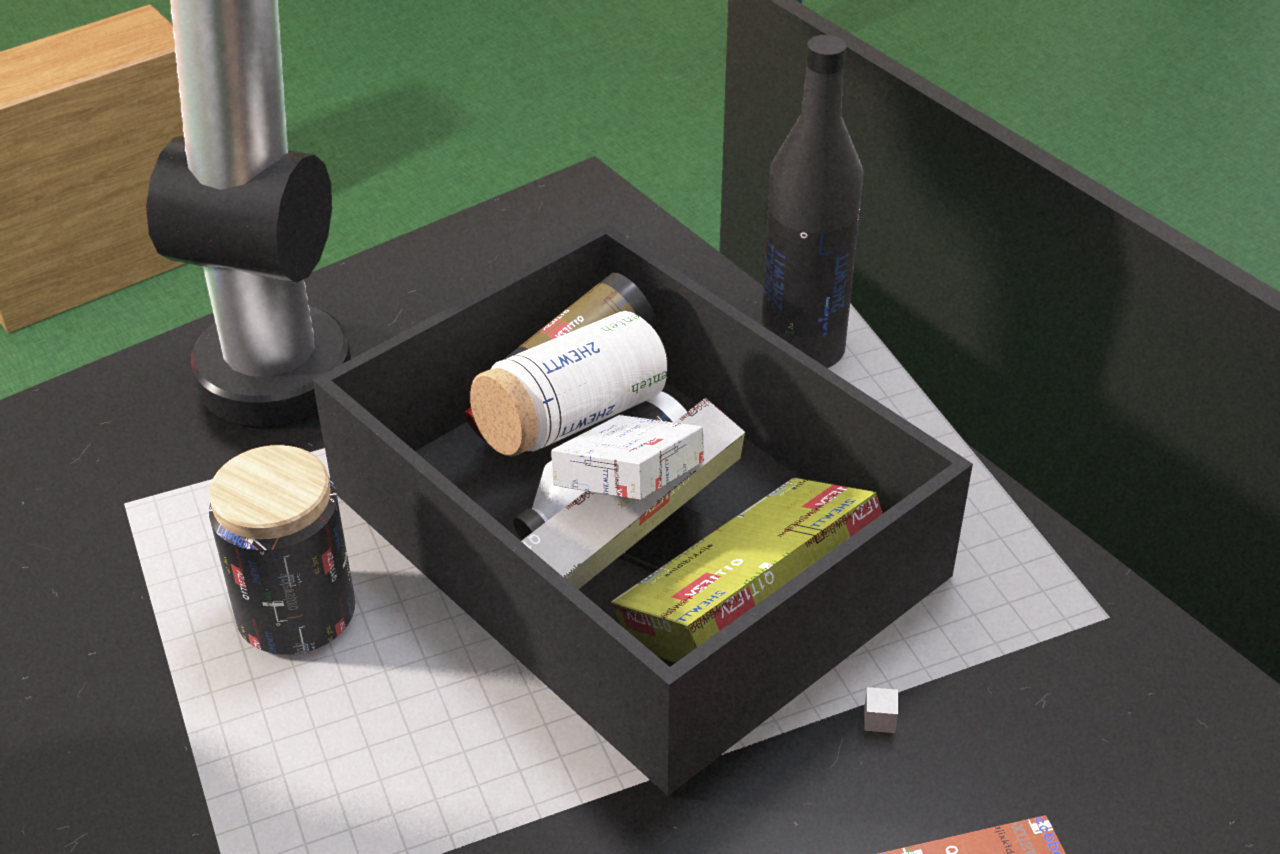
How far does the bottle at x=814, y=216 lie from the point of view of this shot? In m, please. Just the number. 1.36
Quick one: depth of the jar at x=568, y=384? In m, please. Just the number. 1.23
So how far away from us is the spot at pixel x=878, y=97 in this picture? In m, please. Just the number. 1.60
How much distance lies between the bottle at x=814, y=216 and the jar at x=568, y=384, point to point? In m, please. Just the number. 0.27
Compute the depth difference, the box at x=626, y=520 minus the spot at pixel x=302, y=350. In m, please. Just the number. -0.21
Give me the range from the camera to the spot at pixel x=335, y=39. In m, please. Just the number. 3.17
